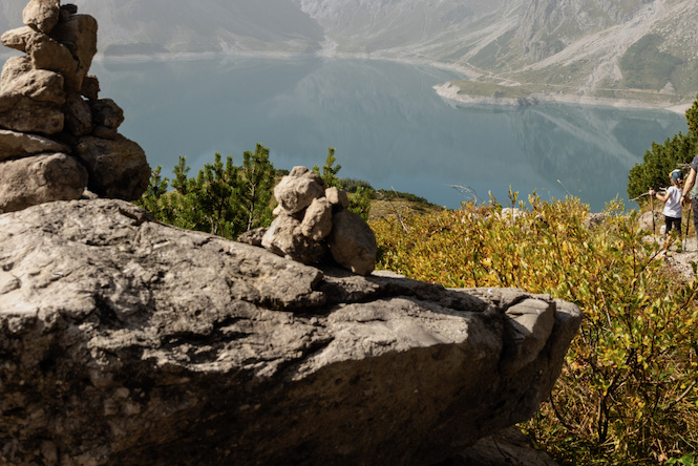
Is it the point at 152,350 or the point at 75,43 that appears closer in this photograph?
the point at 152,350

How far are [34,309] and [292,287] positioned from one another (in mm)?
1516

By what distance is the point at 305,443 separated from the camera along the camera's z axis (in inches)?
170

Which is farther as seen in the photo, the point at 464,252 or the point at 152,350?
the point at 464,252

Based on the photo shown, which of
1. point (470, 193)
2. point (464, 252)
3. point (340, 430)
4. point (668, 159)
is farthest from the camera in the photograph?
point (668, 159)

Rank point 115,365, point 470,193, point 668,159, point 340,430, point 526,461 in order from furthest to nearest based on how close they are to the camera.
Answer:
1. point 668,159
2. point 470,193
3. point 526,461
4. point 340,430
5. point 115,365

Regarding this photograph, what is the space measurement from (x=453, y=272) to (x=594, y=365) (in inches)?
122

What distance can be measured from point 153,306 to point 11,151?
2.46 metres

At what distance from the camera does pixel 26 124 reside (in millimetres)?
5512

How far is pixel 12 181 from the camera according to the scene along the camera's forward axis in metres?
5.39

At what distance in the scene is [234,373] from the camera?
3868 mm

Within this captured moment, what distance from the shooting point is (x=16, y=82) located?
5498 mm

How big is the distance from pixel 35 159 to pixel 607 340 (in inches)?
206

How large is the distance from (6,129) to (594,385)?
5804 mm

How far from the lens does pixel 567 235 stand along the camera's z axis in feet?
26.8

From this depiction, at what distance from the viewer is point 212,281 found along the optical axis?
4399 mm

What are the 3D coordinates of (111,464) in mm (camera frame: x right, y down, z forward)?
(-1300, 1260, 3901)

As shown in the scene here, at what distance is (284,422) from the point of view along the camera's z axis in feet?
13.5

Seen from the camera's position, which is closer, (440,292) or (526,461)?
(440,292)

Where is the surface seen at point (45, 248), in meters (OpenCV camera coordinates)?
(-1.90, 0.07, 4.30)

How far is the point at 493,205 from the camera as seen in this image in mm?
10147

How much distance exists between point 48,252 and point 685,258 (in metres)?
13.8

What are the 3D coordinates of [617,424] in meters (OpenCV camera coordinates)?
(2.64, 1.85, 6.48)
